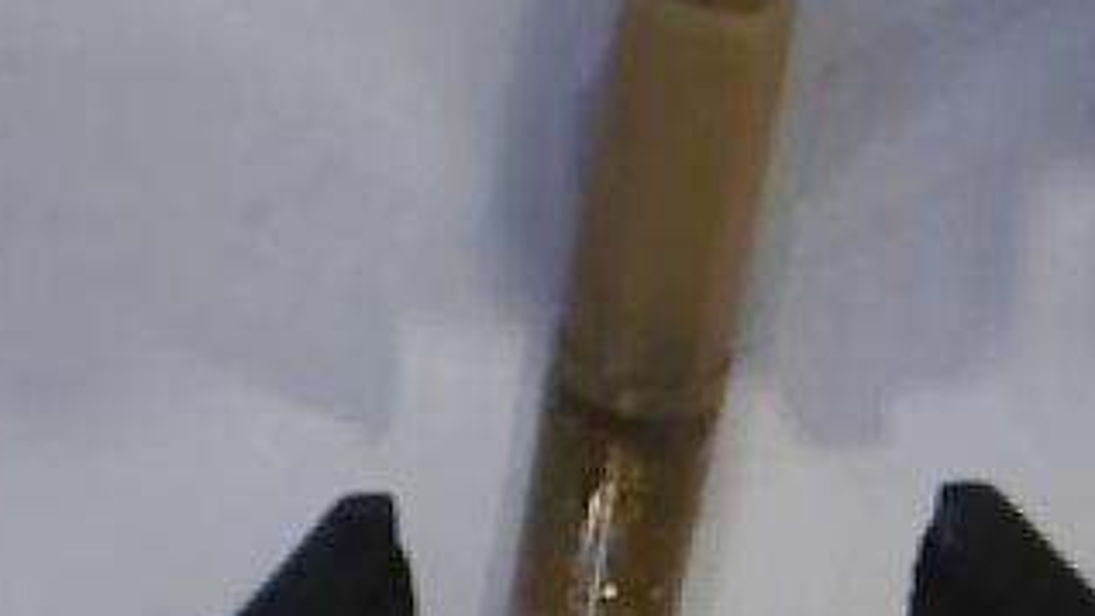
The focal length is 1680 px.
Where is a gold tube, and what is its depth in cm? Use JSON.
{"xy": [707, 32], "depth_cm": 11.6}
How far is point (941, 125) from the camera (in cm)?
12.9
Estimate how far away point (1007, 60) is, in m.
0.13
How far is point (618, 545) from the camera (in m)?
0.13
